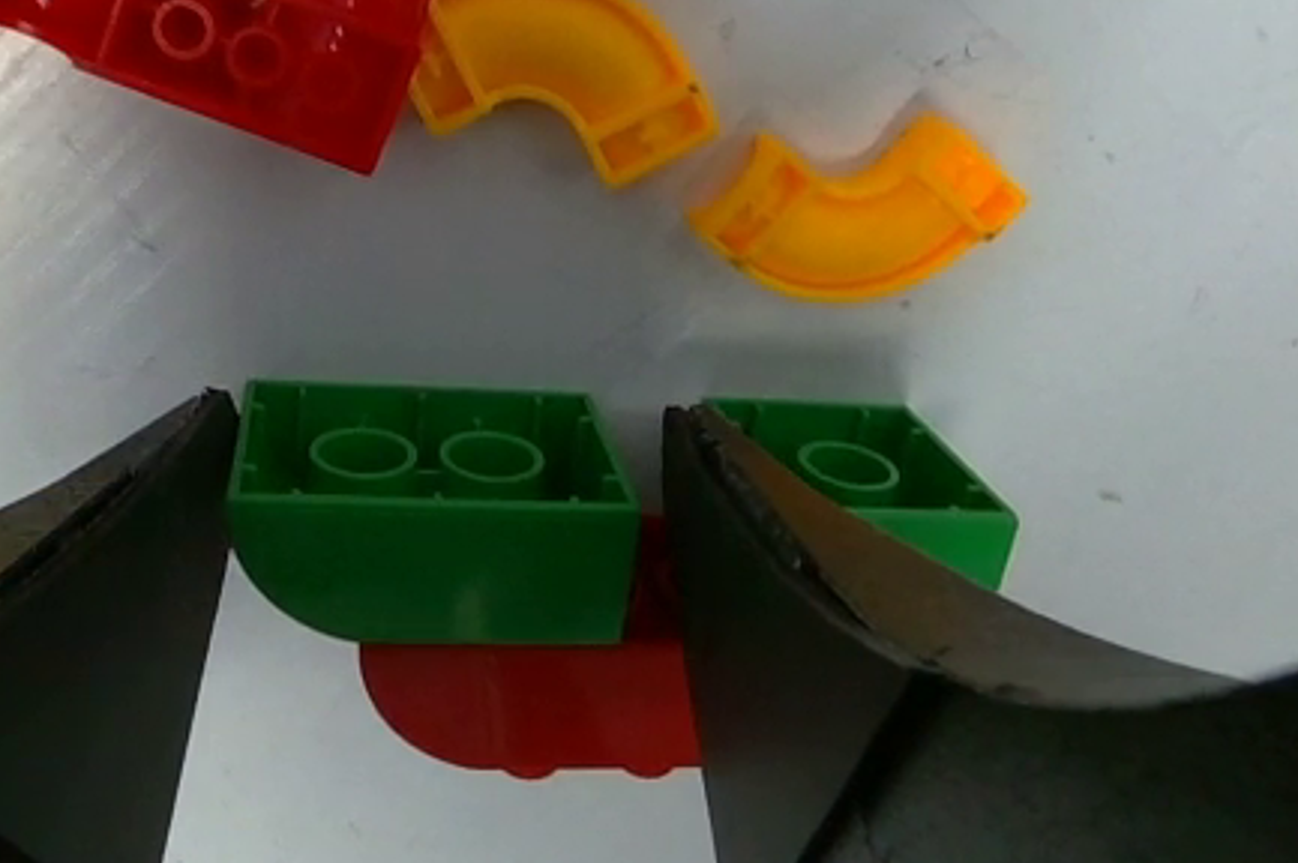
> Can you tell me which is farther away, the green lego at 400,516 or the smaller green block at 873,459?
The smaller green block.
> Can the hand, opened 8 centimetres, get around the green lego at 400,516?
Yes.
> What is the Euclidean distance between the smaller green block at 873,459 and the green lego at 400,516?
Around 6.7 centimetres.
